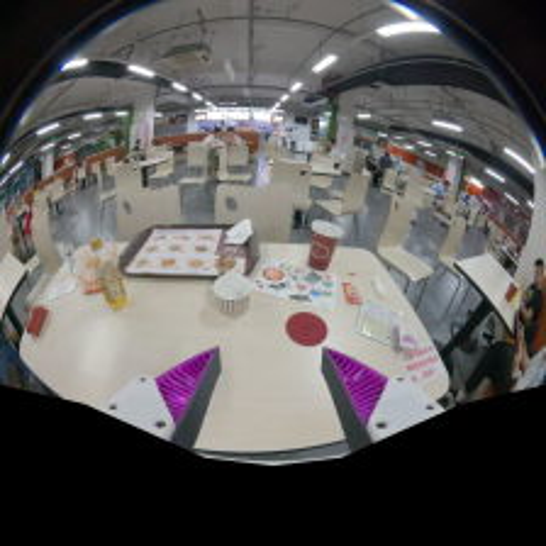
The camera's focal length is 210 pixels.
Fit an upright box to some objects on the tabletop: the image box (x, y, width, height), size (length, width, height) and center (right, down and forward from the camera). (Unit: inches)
white paper bowl: [214, 273, 40, 44]; [3.0, 2.9, 2.2]; [-3.3, 1.9, 17.8] in

